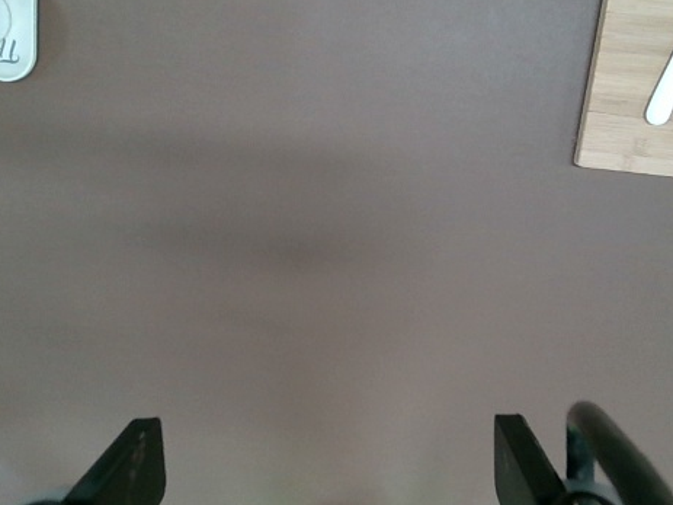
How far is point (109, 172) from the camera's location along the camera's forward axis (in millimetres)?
616

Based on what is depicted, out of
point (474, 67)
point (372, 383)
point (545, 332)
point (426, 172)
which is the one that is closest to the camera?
point (474, 67)

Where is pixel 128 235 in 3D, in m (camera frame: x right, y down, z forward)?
(-0.230, -0.020, 0.635)

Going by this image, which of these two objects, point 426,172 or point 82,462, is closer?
point 426,172

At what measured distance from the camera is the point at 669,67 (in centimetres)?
51.8

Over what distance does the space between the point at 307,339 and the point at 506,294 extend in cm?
22.9

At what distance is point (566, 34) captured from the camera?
1.726 ft

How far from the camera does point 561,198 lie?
57.4 cm

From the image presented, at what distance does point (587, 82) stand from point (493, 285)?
232mm

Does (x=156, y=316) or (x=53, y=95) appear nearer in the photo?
(x=53, y=95)

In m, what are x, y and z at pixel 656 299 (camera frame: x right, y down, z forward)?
(0.348, 0.051, 0.596)

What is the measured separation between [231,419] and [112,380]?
150mm

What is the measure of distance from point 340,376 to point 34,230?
1.258 feet

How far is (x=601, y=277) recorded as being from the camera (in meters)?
0.595

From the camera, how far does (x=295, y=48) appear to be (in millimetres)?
557

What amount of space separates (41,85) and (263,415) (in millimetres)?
442

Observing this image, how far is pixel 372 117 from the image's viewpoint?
57.0cm

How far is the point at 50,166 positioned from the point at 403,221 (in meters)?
0.388

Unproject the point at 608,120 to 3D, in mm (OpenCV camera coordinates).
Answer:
(272, -132, 540)

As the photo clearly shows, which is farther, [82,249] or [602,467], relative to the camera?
[82,249]

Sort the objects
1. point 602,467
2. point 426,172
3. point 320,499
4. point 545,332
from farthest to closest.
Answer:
point 320,499 > point 545,332 > point 426,172 > point 602,467

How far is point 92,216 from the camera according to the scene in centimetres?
63.3

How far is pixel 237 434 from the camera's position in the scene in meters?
0.698
